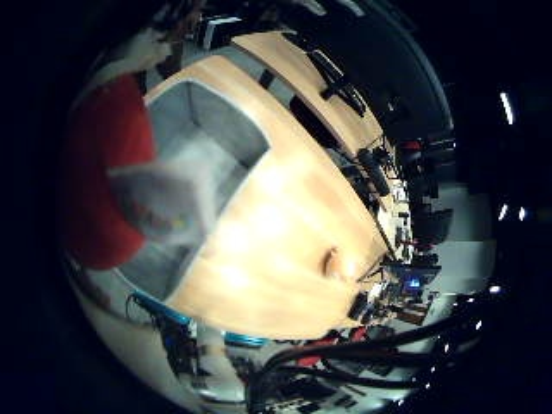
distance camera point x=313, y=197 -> 46.1 centimeters
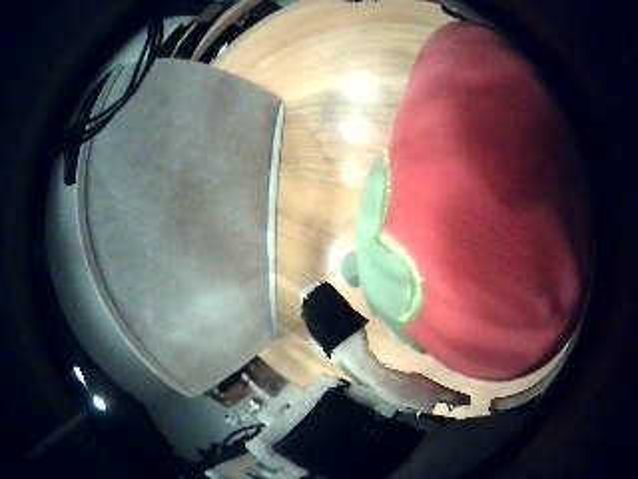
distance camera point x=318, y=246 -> 12.5 centimeters
